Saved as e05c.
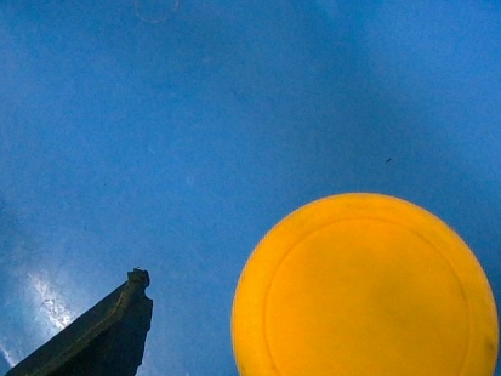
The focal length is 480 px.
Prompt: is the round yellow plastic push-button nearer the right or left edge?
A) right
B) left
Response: A

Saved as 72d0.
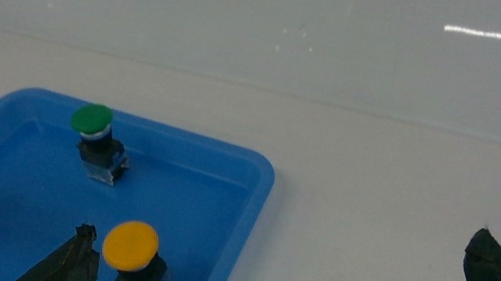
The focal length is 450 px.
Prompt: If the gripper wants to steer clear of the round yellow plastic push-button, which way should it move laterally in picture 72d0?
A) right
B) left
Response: A

